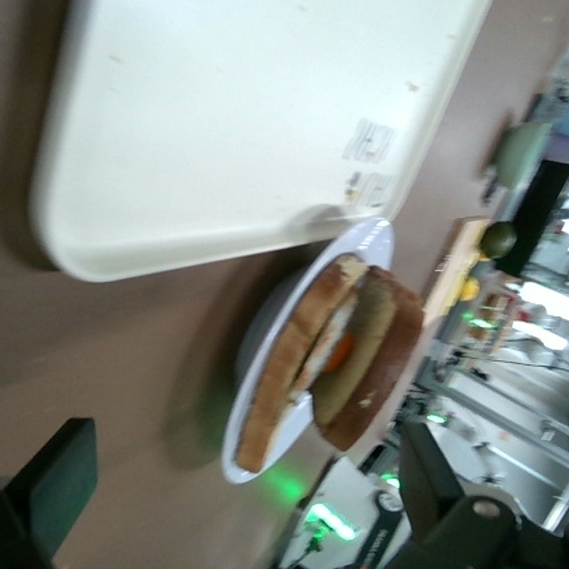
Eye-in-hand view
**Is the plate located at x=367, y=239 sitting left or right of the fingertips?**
Looks like right.

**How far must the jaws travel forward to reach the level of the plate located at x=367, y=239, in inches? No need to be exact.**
The plate located at x=367, y=239 is 9 inches ahead.

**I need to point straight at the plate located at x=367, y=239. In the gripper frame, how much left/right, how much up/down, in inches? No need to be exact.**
Move 3 inches to the right and 2 inches up.

